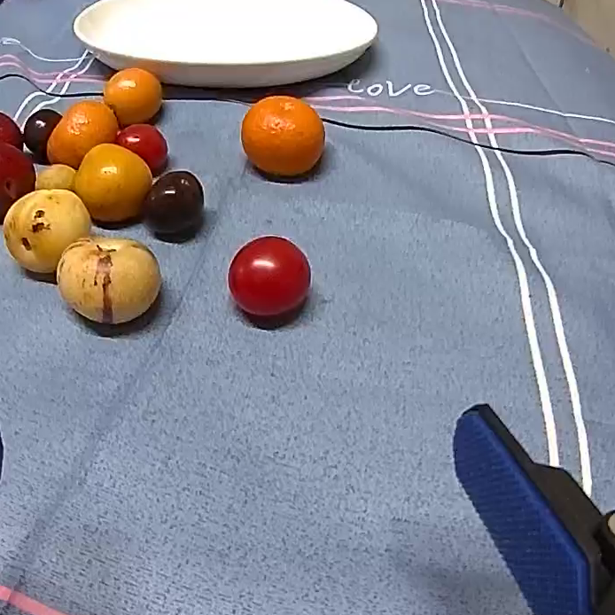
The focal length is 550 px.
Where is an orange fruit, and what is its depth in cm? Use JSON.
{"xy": [284, 136], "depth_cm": 27.6}
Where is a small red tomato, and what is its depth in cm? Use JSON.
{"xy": [269, 276], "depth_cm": 20.3}
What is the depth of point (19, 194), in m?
0.258
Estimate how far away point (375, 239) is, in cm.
25.1
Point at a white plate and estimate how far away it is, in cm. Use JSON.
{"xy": [200, 32], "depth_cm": 46.9}
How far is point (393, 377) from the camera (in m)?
0.190
